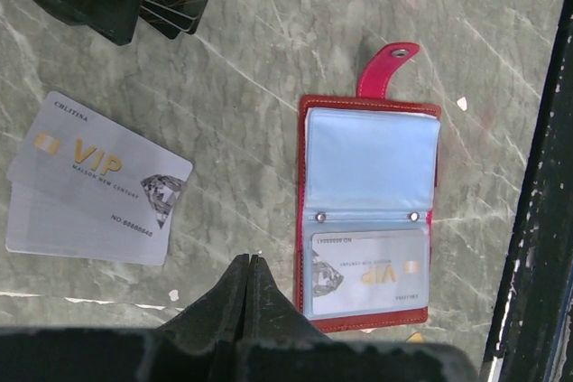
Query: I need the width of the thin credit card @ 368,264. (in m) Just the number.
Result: 0.056
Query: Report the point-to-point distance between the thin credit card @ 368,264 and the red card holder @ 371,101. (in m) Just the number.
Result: 0.110
